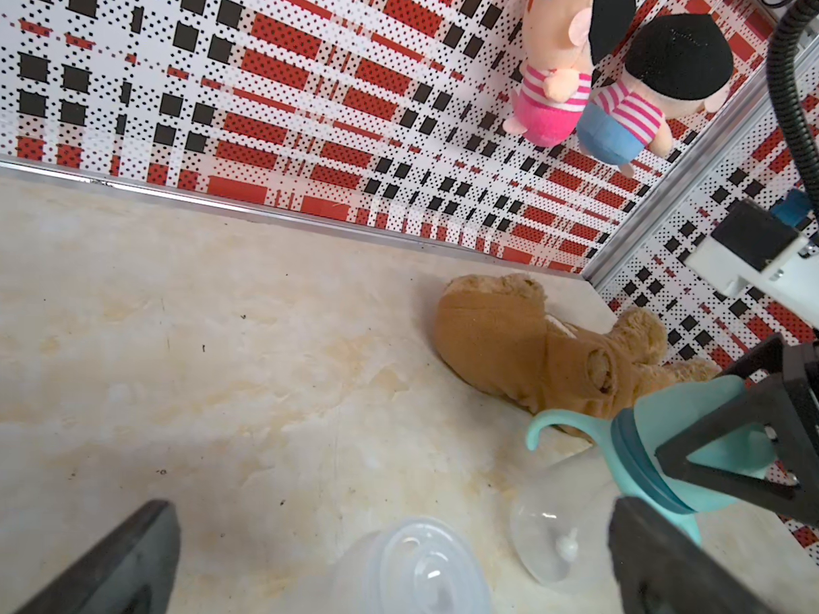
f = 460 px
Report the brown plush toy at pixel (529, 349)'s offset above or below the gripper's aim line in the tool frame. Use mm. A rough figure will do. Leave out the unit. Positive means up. -173
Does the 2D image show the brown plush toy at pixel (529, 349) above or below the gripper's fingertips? above
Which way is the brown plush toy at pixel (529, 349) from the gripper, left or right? right
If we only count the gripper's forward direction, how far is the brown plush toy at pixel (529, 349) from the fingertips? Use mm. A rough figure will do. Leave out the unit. 288
